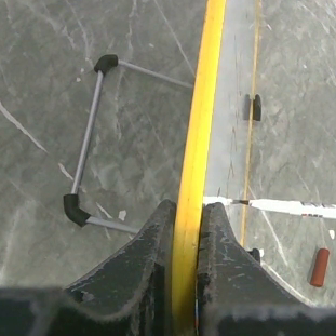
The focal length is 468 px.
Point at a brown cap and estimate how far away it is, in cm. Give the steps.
Pixel: (320, 267)
Edge pixels: (315, 287), (323, 248)
Apparent span = sqrt((323 - 315)**2 + (287 - 248)**2) = 40 px
Real span ~ 4.1 cm
Depth = focal length * real span / apparent span = 468 * 4.1 / 40 = 48.0 cm
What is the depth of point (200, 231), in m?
0.115
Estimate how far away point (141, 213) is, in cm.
37.5
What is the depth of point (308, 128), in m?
0.547
